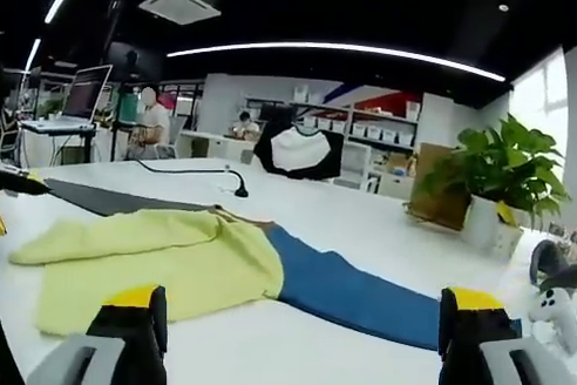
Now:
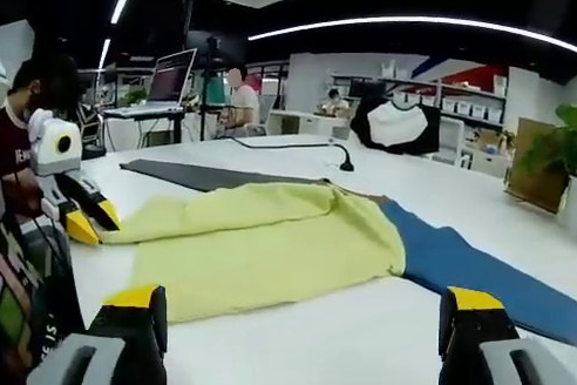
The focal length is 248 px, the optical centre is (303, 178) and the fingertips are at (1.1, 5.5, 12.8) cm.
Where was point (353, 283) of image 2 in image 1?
[228, 306]
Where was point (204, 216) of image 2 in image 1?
[100, 241]
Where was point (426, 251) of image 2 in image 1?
[305, 275]
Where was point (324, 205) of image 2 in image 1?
[209, 232]
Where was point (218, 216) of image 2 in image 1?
[112, 241]
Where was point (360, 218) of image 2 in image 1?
[242, 245]
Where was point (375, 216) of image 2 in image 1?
[258, 242]
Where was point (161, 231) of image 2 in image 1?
[63, 254]
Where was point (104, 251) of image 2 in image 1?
[16, 272]
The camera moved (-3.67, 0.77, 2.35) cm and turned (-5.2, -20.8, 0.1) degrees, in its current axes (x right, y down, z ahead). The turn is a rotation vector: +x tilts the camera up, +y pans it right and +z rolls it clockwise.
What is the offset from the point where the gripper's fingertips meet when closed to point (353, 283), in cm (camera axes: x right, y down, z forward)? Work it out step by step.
Same point in image 1: (228, 306)
Lens distortion: too large to triangulate
Depth ≈ 21.2 cm
Right of the camera ≈ 4.6 cm
Down from the camera ≈ 9.7 cm
From the fingertips = (right, down, depth) - fingertips = (4.6, 9.7, 21.2) - (1.1, 5.5, 12.8) = (3.5, 4.2, 8.4) cm
Would the fingertips close on that exact spot? no
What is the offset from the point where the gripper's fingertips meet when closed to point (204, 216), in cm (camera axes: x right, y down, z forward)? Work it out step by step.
Same point in image 1: (100, 241)
Lens distortion: too large to triangulate
Depth ≈ 28.6 cm
Right of the camera ≈ -12.2 cm
Down from the camera ≈ 4.6 cm
From the fingertips = (right, down, depth) - fingertips = (-12.2, 4.6, 28.6) - (1.1, 5.5, 12.8) = (-13.3, -0.9, 15.8) cm
Would the fingertips close on that exact spot? no
